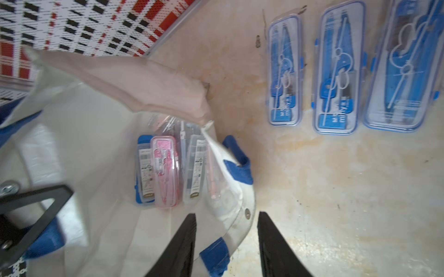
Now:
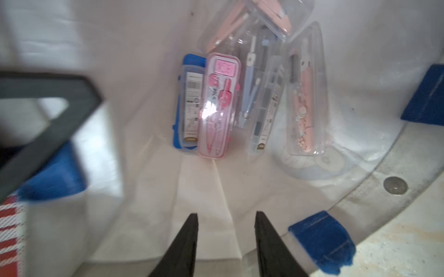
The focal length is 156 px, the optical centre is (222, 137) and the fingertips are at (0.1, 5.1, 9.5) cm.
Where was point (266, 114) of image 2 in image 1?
[193, 172]
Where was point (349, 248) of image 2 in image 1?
[226, 258]
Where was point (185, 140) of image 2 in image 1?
[144, 196]
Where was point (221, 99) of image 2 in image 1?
[165, 164]
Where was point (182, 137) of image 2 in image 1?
[141, 194]
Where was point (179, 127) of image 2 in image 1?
[138, 187]
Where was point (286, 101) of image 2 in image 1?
[207, 161]
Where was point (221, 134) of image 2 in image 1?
[171, 188]
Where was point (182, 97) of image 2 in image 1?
[138, 165]
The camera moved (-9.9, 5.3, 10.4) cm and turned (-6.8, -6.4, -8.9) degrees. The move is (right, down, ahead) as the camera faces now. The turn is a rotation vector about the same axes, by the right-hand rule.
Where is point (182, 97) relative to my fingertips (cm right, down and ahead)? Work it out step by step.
Same point in image 1: (138, 165)
Lens distortion: small, but non-square pixels can throw off triangulation
Depth by eye ≈ 23.6 cm
Right of the camera ≈ -6.0 cm
Down from the camera ≈ -5.6 cm
Offset = (right, down, depth) - fingertips = (-6.0, -5.6, 23.6) - (0.1, 5.1, 9.5) = (-6.1, -10.7, 14.1) cm
Is that point where the fingertips would close? no
